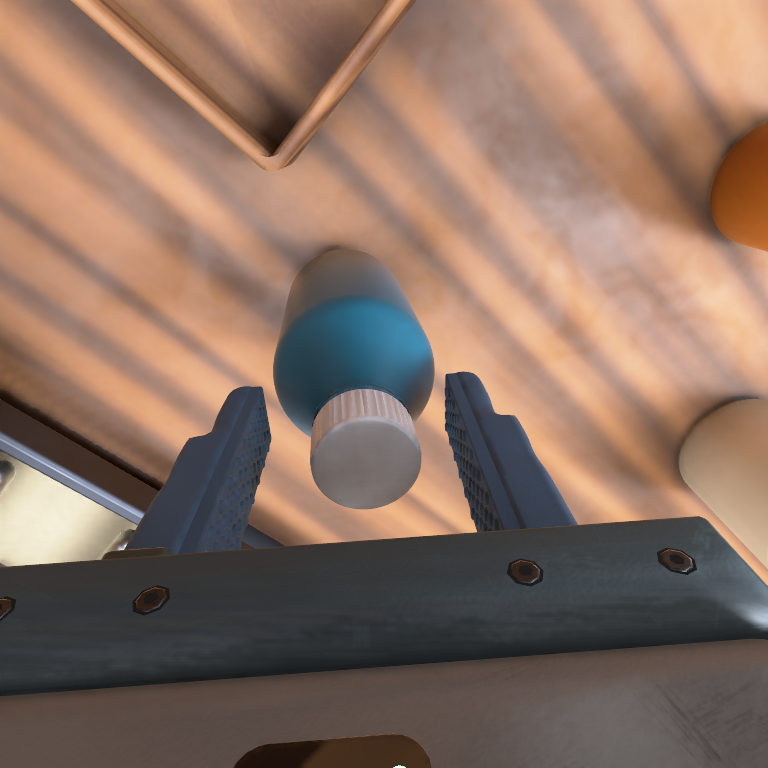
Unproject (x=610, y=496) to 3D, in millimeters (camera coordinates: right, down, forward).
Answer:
(142, 71, 318)

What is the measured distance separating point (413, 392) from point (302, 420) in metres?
0.036

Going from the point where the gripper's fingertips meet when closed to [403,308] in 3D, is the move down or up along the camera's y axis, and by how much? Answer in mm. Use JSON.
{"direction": "up", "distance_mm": 33}

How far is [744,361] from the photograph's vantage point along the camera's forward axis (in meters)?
0.280

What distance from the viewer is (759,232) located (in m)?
0.215

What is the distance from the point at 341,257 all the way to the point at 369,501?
123 millimetres

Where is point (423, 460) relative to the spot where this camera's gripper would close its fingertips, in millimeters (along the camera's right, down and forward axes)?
(32, 38, 135)

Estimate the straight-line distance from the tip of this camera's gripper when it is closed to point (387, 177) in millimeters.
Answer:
121

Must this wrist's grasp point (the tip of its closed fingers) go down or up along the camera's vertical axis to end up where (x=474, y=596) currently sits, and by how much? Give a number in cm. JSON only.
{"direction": "down", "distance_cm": 2.0}

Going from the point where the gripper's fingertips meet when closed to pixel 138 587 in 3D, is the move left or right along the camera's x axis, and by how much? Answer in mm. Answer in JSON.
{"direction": "left", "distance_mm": 25}

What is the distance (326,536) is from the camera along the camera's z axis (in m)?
0.320

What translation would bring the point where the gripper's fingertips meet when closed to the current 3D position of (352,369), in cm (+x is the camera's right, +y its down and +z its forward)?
(0.0, -1.1, -1.8)

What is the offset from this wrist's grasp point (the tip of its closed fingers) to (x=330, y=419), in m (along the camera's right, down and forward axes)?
(-0.004, 0.001, -0.039)

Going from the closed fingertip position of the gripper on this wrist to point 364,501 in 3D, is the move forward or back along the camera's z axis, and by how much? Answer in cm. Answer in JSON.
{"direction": "back", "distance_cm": 3.3}

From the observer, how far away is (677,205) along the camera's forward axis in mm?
242

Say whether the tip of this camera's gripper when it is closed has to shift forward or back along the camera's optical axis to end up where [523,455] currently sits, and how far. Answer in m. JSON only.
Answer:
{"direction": "back", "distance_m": 0.048}

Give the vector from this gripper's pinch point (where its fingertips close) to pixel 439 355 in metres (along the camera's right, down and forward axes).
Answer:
(0.038, -0.022, 0.106)

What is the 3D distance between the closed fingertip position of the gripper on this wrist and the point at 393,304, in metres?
0.036

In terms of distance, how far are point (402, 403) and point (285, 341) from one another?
4.7 centimetres

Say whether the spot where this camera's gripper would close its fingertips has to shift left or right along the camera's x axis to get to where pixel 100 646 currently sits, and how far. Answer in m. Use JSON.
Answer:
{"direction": "left", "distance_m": 0.026}
